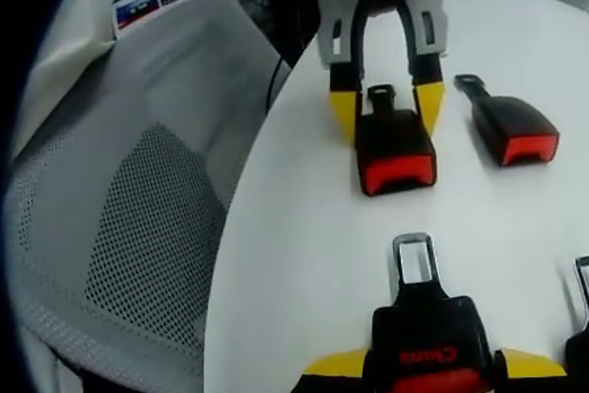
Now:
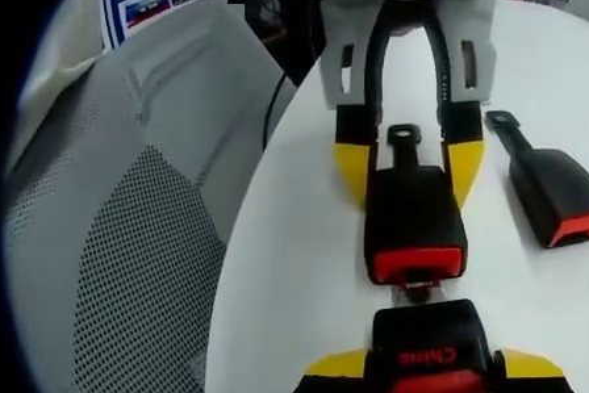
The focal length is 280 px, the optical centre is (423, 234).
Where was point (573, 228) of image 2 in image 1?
[522, 147]
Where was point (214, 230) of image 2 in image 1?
[219, 193]
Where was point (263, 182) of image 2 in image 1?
[267, 138]
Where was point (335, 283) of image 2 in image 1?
[329, 198]
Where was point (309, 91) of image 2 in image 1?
[303, 70]
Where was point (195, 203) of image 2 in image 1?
[201, 170]
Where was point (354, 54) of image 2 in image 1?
[342, 27]
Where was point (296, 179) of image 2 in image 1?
[296, 133]
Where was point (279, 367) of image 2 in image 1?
[280, 264]
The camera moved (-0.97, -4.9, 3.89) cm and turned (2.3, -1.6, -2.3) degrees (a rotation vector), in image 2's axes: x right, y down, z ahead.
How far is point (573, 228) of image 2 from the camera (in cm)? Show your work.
In image 1: (522, 147)
Lens distortion: too large to triangulate
Depth by eye ≈ 15.0 cm
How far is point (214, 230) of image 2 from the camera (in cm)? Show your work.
In image 1: (219, 193)
Lens distortion: too large to triangulate
Depth by eye ≈ 29.4 cm
